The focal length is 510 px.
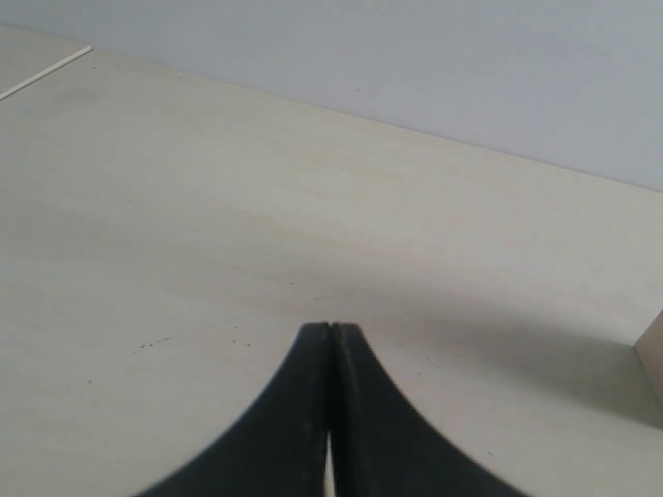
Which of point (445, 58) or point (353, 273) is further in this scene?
point (445, 58)

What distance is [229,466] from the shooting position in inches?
2.49

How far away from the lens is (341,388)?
0.089 m

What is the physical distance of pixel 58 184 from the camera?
1.419 feet

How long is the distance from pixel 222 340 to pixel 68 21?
53.4cm

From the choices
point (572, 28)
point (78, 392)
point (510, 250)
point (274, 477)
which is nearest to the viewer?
point (274, 477)

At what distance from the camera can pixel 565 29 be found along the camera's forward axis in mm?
575

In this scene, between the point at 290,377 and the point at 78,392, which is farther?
the point at 78,392

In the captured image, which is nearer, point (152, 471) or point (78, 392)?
point (152, 471)

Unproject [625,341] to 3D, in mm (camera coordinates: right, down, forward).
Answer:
(239, 94, 417)

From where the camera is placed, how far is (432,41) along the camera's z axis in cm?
60.6

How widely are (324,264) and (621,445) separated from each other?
0.237m

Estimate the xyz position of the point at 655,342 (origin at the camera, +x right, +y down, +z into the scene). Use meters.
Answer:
(0.246, 0.089, 0.390)

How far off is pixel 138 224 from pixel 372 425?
37.5cm

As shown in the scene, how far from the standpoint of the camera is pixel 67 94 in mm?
561

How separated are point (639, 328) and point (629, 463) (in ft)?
0.482

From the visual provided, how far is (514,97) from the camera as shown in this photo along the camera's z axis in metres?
0.633

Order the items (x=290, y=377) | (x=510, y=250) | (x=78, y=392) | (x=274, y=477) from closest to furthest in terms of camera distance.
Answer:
(x=274, y=477) < (x=290, y=377) < (x=78, y=392) < (x=510, y=250)

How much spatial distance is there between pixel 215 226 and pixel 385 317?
161 millimetres

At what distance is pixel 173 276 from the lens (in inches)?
14.69

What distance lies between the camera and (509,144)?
672mm

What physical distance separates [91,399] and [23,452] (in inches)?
1.58

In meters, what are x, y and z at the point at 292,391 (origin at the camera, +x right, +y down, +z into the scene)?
(-0.006, 0.028, 0.085)
